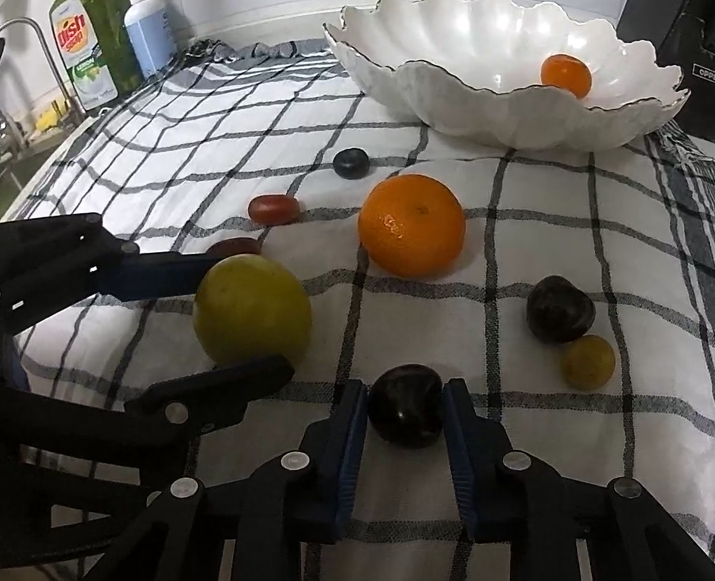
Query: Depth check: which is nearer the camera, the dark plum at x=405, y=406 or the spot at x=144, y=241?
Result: I'd say the dark plum at x=405, y=406.
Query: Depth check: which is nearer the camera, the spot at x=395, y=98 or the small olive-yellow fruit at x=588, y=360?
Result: I'd say the small olive-yellow fruit at x=588, y=360.
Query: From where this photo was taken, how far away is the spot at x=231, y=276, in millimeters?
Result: Estimated at 130 mm.
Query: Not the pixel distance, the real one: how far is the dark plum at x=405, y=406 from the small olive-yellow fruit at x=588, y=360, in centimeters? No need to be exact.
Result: About 7 cm apart.
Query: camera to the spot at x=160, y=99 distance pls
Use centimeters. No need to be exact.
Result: It's roughly 38 cm from the lens.
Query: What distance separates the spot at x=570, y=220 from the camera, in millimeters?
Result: Maybe 180 mm.
